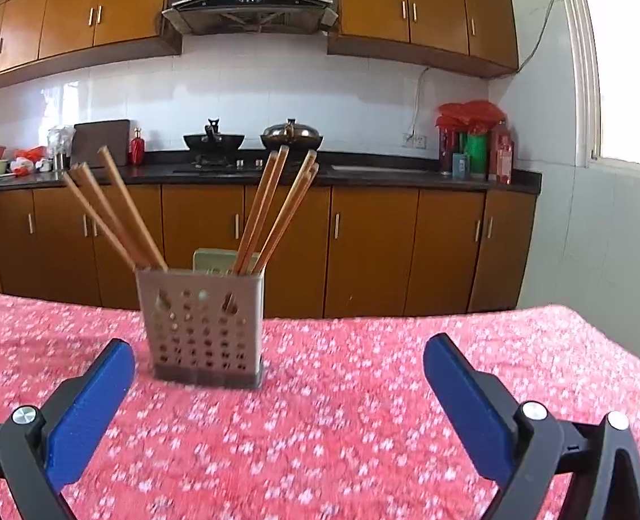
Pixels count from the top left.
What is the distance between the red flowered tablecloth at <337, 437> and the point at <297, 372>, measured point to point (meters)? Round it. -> approximately 0.1 m
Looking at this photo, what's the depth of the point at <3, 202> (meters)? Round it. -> approximately 1.3 m
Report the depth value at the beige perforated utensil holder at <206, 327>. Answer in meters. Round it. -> approximately 0.3 m
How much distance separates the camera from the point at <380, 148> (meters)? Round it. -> approximately 2.0 m
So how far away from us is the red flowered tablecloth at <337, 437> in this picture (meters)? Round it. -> approximately 0.3 m
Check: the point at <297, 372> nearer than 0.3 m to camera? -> no
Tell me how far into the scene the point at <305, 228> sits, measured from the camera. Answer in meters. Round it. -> approximately 1.5 m
